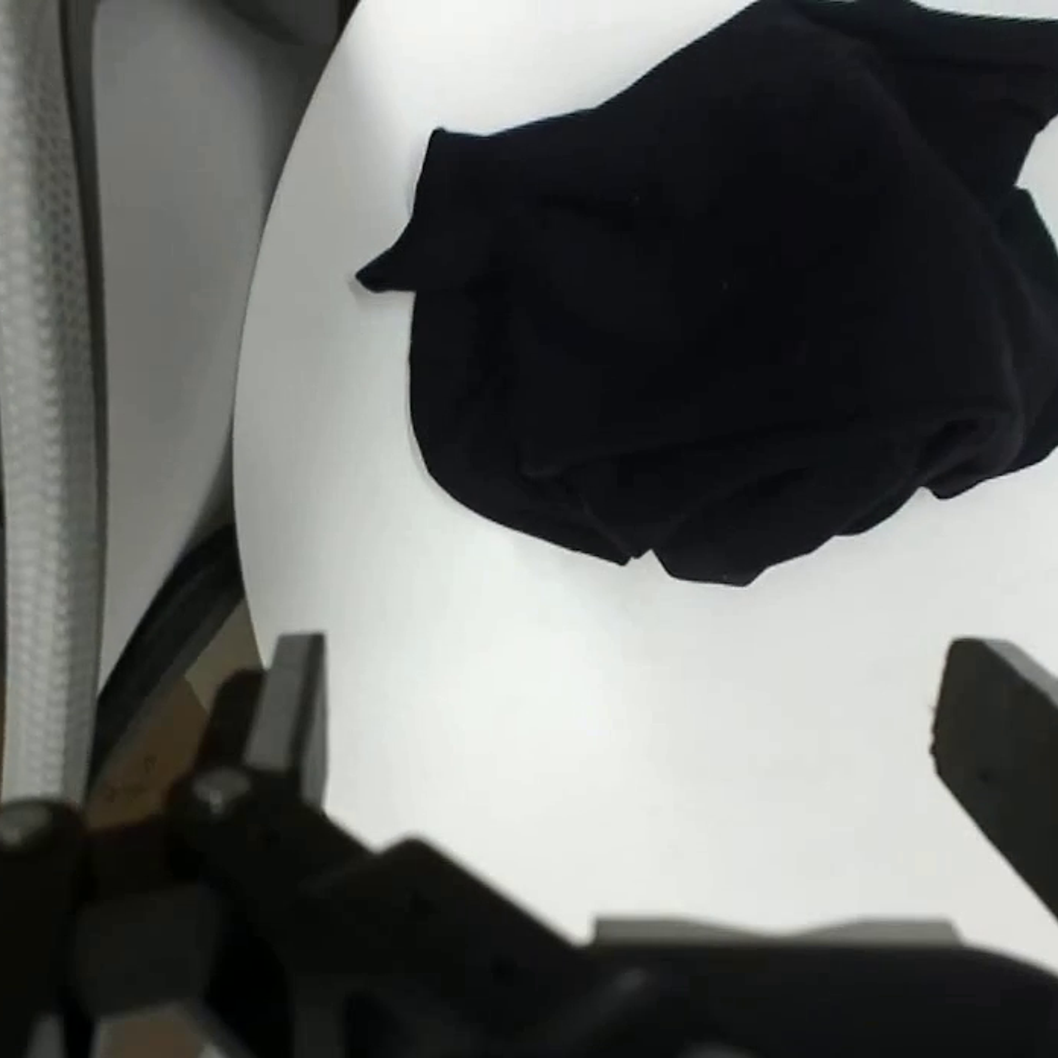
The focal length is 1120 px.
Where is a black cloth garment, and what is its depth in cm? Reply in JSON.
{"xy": [751, 321], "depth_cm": 48.9}
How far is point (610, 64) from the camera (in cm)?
49.8
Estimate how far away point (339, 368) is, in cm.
60.1
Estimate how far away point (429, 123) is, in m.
0.538
